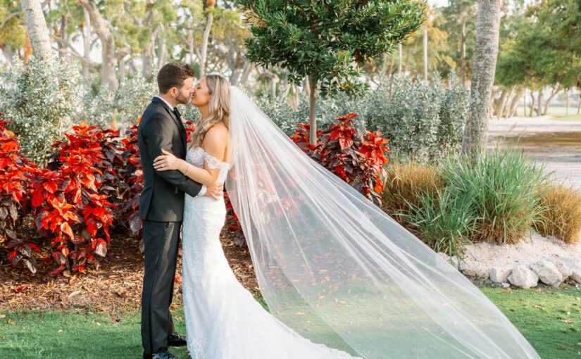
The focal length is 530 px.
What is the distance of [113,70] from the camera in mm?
19641

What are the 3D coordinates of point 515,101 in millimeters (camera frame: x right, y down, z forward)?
(29667, -10244, 70312)

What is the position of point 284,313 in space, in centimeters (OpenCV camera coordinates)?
(-5, 96, 382)

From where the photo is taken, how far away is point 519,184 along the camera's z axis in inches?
259

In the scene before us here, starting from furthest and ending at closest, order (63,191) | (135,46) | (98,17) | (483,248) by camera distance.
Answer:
(135,46), (98,17), (483,248), (63,191)

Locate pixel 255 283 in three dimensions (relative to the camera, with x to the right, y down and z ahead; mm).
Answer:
(-356, 1073, 5516)

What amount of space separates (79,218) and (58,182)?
39 cm

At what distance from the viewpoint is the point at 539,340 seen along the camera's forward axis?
436cm

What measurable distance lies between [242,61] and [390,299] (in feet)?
126

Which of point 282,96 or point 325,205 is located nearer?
point 325,205

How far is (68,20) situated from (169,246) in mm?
32544

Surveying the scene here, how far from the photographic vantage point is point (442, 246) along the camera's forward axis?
621 cm

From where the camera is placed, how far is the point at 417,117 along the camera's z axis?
34.4ft

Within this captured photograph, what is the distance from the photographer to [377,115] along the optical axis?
10.7 meters

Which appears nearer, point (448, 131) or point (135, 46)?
point (448, 131)

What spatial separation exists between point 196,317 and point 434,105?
767cm

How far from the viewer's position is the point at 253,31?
6617mm

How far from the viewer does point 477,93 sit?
8.02m

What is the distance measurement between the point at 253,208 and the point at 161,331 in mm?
1100

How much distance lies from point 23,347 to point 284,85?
25.1 m

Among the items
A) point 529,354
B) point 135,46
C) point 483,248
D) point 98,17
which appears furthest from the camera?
point 135,46

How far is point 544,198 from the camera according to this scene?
6.89 meters

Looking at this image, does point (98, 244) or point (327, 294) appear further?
point (98, 244)
